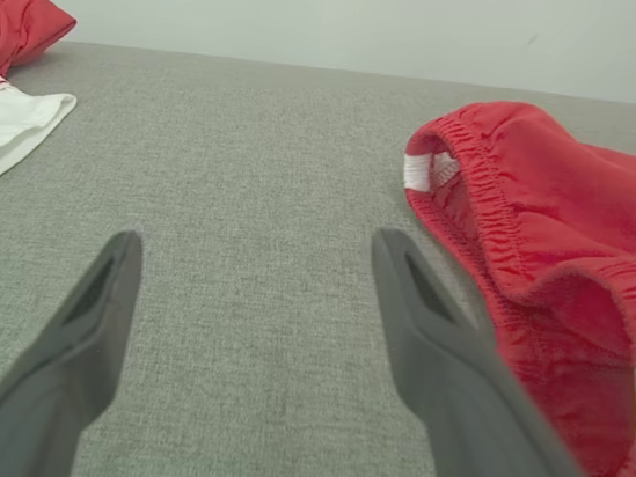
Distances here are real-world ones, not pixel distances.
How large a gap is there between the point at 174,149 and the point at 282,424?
17.2 centimetres

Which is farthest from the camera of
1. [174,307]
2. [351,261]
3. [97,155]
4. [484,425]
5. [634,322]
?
[97,155]

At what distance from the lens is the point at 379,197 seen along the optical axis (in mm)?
289

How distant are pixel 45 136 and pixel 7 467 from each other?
10.92 inches

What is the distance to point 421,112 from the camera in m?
0.384

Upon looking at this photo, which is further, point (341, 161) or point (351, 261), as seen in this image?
point (341, 161)

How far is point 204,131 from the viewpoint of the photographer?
0.321 m

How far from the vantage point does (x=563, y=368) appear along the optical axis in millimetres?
212

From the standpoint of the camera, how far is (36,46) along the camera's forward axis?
1.224 ft

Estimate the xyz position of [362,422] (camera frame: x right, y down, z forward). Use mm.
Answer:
(15, 62, 194)

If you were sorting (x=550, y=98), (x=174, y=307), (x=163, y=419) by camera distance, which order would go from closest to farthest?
(x=163, y=419) < (x=174, y=307) < (x=550, y=98)

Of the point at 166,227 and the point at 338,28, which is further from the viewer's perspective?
the point at 338,28

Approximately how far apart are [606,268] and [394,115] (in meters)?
0.220

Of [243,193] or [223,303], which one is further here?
[243,193]

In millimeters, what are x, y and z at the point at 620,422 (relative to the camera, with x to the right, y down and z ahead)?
(98, 60, 195)

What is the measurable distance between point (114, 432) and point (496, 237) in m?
0.164

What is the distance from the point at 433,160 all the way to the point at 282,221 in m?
0.075

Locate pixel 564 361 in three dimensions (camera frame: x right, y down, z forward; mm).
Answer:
(88, 44, 212)

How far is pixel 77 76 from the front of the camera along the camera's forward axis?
0.374 meters

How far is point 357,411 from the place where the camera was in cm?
19.6

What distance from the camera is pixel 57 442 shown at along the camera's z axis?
2.80 inches

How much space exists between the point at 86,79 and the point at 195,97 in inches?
3.26

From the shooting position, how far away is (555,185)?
0.848 feet
